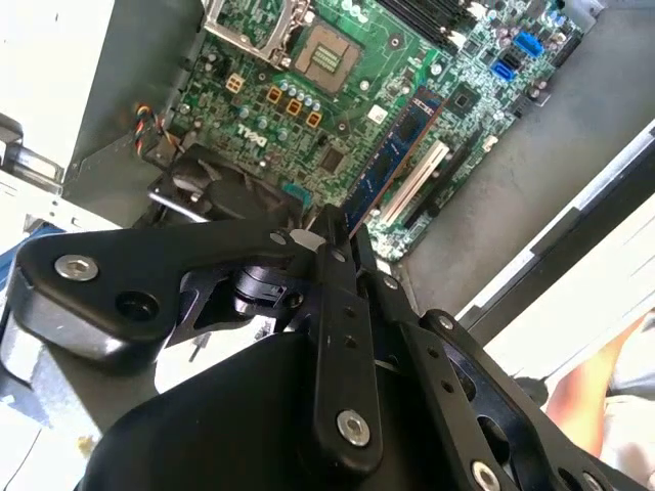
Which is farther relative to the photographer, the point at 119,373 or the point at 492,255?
the point at 492,255

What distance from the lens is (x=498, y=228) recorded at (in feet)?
0.969

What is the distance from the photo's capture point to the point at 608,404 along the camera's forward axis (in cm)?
71.3

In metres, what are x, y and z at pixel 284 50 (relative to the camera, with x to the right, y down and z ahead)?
(-0.032, -0.147, 0.304)

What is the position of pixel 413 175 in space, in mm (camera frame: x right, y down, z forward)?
(75, -60, 350)

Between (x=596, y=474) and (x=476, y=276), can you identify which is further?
(x=476, y=276)

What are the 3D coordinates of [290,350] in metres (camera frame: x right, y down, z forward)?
(-0.008, 0.022, 0.084)

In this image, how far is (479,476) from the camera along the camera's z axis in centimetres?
6.3

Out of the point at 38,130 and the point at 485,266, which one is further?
the point at 485,266

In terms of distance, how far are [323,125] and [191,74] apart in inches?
4.42

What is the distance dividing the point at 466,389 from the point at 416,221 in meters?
0.291

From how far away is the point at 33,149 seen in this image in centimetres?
20.4

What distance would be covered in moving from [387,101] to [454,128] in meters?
0.062

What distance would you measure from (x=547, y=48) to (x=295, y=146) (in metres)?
0.210

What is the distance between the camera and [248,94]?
0.326 metres

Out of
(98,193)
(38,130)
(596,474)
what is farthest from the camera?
(98,193)

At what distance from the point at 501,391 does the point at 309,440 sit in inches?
2.22

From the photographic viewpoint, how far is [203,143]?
1.135ft

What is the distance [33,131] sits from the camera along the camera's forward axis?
200mm

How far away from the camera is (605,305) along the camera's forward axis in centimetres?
45.2

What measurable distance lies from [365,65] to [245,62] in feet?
0.309

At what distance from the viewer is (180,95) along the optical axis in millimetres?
329

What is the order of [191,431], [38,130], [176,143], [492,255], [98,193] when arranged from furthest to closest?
[176,143], [492,255], [98,193], [38,130], [191,431]
